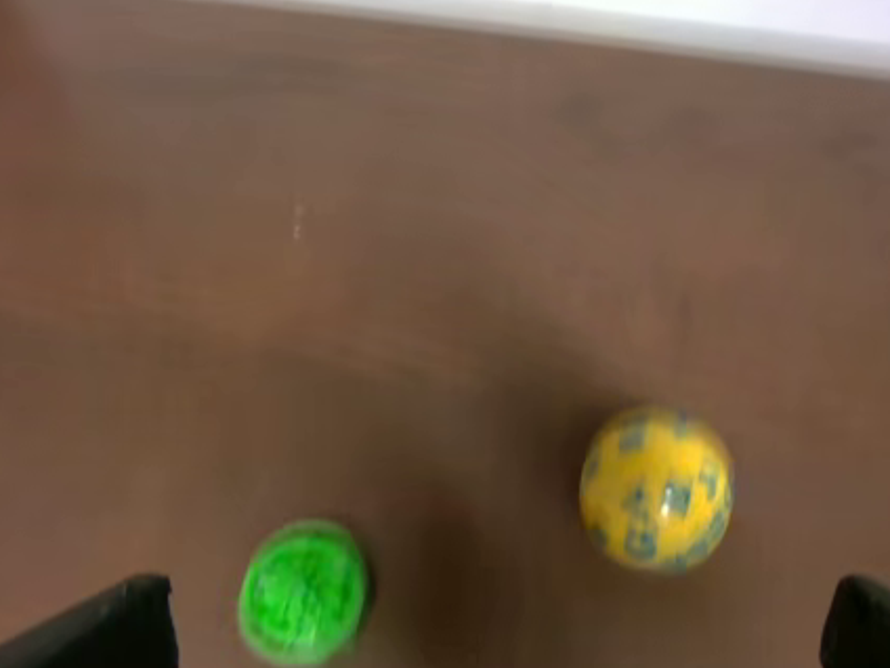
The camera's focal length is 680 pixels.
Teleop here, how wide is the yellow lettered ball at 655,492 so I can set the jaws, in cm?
6.2
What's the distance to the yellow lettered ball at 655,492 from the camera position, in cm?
27.2
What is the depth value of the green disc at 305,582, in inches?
11.2
